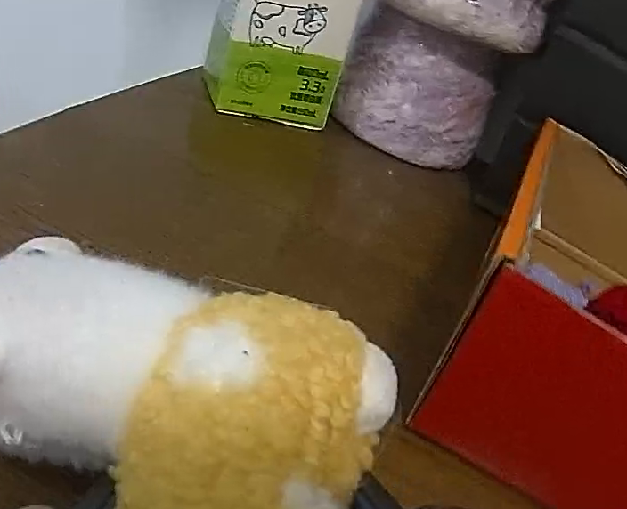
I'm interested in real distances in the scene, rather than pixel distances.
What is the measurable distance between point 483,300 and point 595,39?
0.811 feet

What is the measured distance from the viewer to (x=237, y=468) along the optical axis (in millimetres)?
112

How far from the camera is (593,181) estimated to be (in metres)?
0.371

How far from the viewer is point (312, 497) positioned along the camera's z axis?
0.112 m

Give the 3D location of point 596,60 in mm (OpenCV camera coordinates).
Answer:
(167, -116, 355)

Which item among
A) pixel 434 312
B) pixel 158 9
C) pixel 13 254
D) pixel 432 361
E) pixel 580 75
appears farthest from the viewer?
pixel 158 9

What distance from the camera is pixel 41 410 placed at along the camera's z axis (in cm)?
12.6

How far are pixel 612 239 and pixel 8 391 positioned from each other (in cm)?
35.7

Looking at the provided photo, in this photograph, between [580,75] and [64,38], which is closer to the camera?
[580,75]

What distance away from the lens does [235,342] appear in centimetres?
13.2

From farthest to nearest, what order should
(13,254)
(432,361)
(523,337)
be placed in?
(432,361), (523,337), (13,254)

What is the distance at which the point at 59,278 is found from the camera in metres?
0.140

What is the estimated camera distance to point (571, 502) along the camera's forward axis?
0.658 ft

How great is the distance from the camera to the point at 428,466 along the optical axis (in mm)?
207

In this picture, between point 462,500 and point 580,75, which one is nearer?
point 462,500

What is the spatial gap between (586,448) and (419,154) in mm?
264

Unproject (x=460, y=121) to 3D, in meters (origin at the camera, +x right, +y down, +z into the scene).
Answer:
(0.096, -0.086, 0.417)

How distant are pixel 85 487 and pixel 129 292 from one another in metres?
0.059

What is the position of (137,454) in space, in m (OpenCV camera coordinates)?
(-0.032, 0.037, 0.116)

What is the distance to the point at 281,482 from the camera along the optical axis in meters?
0.112

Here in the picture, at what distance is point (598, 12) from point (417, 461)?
0.936ft

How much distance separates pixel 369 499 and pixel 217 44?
34.4 centimetres

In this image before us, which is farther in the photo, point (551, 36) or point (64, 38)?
point (64, 38)
